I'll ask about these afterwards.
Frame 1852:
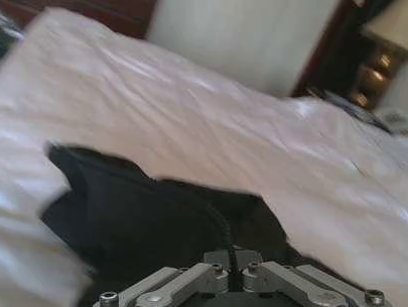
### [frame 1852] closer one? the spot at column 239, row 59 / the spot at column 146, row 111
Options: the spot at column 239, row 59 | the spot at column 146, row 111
the spot at column 146, row 111

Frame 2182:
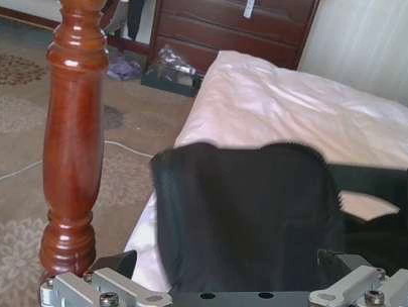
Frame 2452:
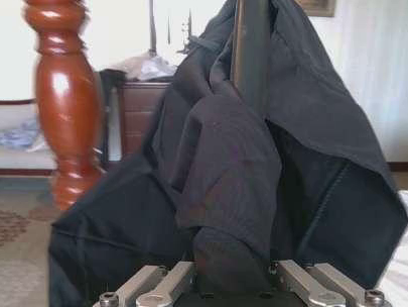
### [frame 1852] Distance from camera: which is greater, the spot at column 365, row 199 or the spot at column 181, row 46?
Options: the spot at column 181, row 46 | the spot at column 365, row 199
the spot at column 181, row 46

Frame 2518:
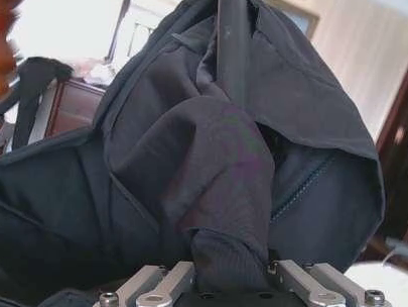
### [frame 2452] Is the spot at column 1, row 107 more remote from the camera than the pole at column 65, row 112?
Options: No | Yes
Yes

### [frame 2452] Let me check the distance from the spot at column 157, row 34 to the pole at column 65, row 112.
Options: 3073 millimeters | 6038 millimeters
3073 millimeters

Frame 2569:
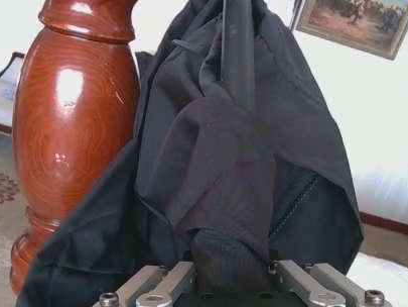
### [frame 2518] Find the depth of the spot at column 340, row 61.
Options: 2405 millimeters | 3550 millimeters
3550 millimeters

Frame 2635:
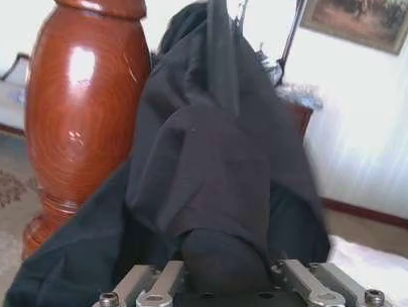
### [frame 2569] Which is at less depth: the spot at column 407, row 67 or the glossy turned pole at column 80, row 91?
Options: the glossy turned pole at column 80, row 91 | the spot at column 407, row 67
the glossy turned pole at column 80, row 91

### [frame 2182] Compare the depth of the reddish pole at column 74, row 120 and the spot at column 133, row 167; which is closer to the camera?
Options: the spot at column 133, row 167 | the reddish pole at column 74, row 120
the reddish pole at column 74, row 120

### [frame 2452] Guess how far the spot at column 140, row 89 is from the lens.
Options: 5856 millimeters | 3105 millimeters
3105 millimeters

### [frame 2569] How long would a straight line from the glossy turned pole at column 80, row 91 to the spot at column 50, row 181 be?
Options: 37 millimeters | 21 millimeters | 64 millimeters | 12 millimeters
64 millimeters

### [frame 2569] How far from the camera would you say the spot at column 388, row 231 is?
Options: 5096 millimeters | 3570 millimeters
3570 millimeters

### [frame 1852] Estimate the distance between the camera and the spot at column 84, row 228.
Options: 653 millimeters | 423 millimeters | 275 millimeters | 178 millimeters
423 millimeters

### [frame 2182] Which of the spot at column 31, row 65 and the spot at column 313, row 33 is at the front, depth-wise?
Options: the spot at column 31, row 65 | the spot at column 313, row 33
the spot at column 31, row 65

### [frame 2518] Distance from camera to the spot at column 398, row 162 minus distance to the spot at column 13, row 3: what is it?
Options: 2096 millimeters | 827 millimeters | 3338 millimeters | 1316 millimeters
3338 millimeters

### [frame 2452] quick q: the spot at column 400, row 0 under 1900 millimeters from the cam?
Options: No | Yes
No

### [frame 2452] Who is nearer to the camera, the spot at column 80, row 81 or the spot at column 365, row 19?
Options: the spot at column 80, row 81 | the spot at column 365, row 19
the spot at column 80, row 81

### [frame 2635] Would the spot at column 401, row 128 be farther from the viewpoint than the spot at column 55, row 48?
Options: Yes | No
Yes

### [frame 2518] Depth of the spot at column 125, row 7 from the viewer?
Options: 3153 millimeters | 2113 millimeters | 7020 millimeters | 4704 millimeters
3153 millimeters

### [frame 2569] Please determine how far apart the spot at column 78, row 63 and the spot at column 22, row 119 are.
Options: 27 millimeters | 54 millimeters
54 millimeters

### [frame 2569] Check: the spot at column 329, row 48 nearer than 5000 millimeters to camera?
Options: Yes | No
Yes

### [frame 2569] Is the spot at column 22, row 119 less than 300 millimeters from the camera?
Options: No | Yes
Yes

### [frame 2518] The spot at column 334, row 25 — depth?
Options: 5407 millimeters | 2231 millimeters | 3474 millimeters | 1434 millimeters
3474 millimeters

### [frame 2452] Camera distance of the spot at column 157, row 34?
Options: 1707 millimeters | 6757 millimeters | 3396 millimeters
3396 millimeters

